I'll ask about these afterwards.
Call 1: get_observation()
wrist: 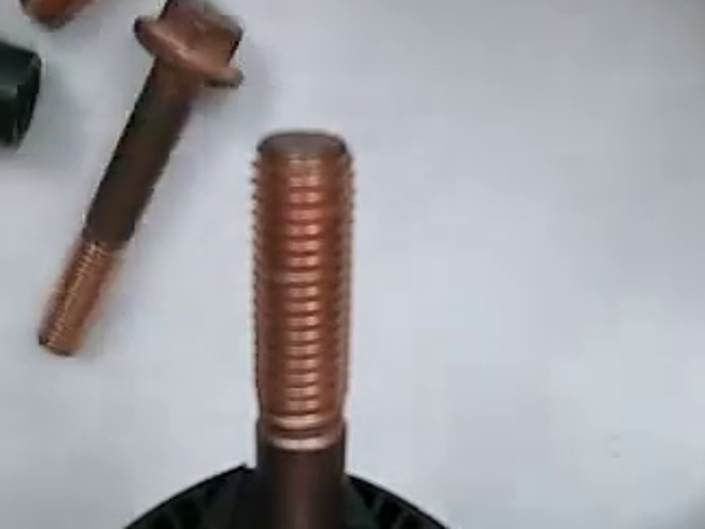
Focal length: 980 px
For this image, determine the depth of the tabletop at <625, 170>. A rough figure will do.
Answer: 199 mm
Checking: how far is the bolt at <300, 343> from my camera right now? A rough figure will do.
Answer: 107 mm
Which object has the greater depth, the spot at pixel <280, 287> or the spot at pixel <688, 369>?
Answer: The spot at pixel <688, 369>
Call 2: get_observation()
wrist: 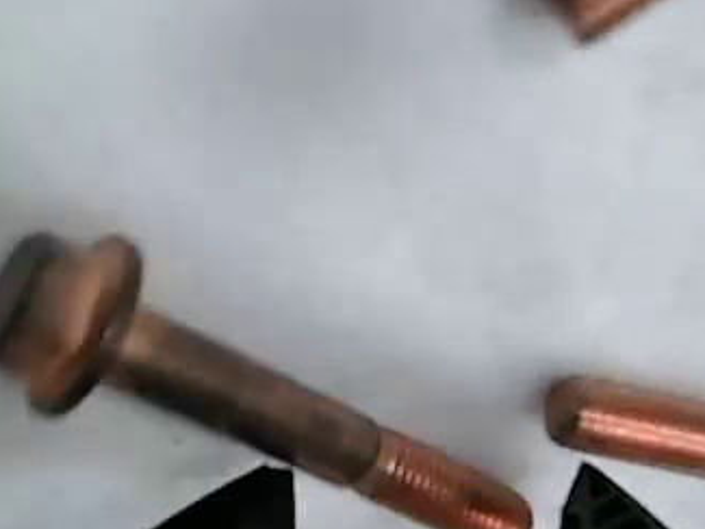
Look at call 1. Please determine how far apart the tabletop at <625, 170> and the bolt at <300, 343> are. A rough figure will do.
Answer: 113 mm
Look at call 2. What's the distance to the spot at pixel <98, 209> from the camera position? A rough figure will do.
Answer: 110 mm
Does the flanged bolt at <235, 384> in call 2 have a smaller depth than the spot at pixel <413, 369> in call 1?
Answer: Yes
